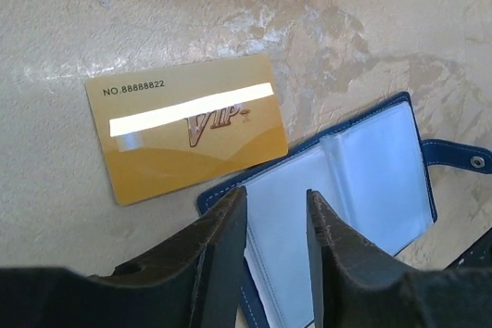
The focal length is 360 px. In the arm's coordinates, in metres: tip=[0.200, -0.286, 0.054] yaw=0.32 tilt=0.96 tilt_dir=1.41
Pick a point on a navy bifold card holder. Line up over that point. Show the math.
Navy bifold card holder: at (368, 162)
Where the gripper would land: (235, 185)
Offset right in the picture ~ 0.084 m
Offset up in the picture ~ 0.008 m
Picture right, in the arm's axes = (cos(yaw), sin(yaw)) = (cos(0.32), sin(0.32)) = (0.949, 0.315)
Picture up, in the arm's axes = (-sin(yaw), cos(yaw)) = (-0.315, 0.949)
Move = offset right * picture right + offset up * picture up = 0.084 * (0.949, 0.315) + 0.008 * (-0.315, 0.949) = (0.077, 0.034) m
Target = tip + move = (0.200, -0.286) + (0.077, 0.034) = (0.277, -0.252) m
Length of the move = sqrt(0.077**2 + 0.034**2) = 0.084 m
Already lined up (within 0.02 m)? 0.084 >= 0.02, so no
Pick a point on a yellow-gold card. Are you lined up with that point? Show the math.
Yellow-gold card: at (179, 126)
Where the gripper would land: (235, 185)
Offset right in the picture ~ -0.028 m
Offset up in the picture ~ 0.030 m
Picture right, in the arm's axes = (cos(yaw), sin(yaw)) = (cos(0.32), sin(0.32)) = (0.949, 0.315)
Picture up, in the arm's axes = (-sin(yaw), cos(yaw)) = (-0.315, 0.949)
Move = offset right * picture right + offset up * picture up = -0.028 * (0.949, 0.315) + 0.030 * (-0.315, 0.949) = (-0.036, 0.020) m
Target = tip + move = (0.200, -0.286) + (-0.036, 0.020) = (0.164, -0.266) m
Length of the move = sqrt((-0.036)**2 + 0.020**2) = 0.041 m
Lined up (within 0.02 m)? 0.041 >= 0.02, so no
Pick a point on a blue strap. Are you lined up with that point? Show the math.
Blue strap: at (444, 153)
Where the gripper would land: (235, 185)
Offset right in the picture ~ 0.157 m
Offset up in the picture ~ 0.011 m
Picture right, in the arm's axes = (cos(yaw), sin(yaw)) = (cos(0.32), sin(0.32)) = (0.949, 0.315)
Picture up, in the arm's axes = (-sin(yaw), cos(yaw)) = (-0.315, 0.949)
Move = offset right * picture right + offset up * picture up = 0.157 * (0.949, 0.315) + 0.011 * (-0.315, 0.949) = (0.146, 0.060) m
Target = tip + move = (0.200, -0.286) + (0.146, 0.060) = (0.346, -0.226) m
Length of the move = sqrt(0.146**2 + 0.060**2) = 0.158 m
Lined up (within 0.02 m)? 0.158 >= 0.02, so no
